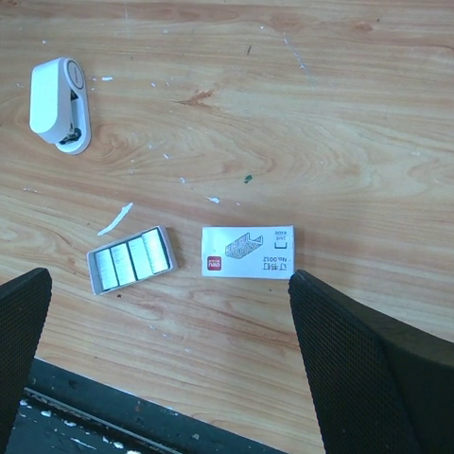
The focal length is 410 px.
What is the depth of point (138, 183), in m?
0.283
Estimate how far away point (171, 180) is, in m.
0.276
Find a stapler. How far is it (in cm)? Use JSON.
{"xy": [59, 96], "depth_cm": 27.0}
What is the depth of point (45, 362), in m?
0.299
